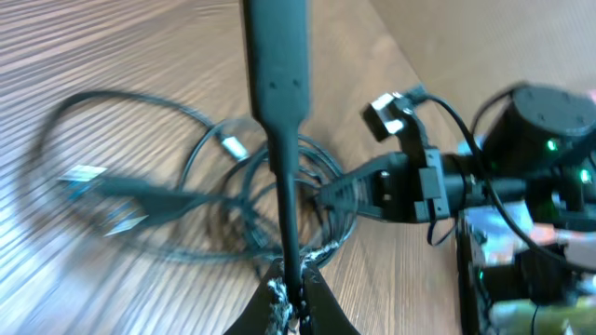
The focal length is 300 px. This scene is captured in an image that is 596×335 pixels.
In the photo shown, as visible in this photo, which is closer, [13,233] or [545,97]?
[13,233]

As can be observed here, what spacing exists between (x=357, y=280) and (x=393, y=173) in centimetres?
12.7

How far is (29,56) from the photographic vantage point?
177 millimetres

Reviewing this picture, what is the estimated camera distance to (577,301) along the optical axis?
40.9cm

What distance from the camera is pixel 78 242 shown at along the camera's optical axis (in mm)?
163

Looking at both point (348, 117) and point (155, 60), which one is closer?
point (155, 60)

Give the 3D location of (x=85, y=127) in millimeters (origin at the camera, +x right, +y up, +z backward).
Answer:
(-132, 26, -186)

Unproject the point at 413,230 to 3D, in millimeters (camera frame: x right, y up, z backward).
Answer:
(182, -98, -478)

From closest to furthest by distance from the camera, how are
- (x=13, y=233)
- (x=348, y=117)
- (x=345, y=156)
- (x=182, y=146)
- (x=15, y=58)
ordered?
(x=13, y=233), (x=15, y=58), (x=182, y=146), (x=345, y=156), (x=348, y=117)

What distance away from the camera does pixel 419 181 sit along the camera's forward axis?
0.272 m

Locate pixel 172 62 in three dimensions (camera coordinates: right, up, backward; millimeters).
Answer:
(-105, 88, -252)

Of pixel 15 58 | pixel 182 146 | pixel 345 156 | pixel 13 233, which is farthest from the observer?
pixel 345 156

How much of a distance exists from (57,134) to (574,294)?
0.596 metres

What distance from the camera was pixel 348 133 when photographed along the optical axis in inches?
17.11

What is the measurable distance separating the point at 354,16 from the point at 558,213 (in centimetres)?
53.0

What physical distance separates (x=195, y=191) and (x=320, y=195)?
12.2cm

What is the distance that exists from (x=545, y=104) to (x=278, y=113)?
0.263 m

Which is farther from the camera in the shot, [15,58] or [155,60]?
[155,60]

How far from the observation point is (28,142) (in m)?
0.162

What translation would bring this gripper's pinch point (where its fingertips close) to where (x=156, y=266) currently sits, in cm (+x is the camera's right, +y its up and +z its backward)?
(-8.8, -2.8, -9.2)

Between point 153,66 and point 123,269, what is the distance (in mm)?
153

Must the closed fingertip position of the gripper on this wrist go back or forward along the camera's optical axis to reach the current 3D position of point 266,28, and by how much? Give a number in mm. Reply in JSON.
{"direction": "back", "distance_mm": 18}

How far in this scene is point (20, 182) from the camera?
15.4cm

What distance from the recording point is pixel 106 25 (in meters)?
0.220

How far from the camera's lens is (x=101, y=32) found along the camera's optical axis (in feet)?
0.707

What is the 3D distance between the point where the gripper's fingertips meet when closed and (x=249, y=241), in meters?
0.153

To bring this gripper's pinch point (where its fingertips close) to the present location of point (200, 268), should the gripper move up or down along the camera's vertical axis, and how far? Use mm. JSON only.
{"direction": "down", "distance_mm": 35}
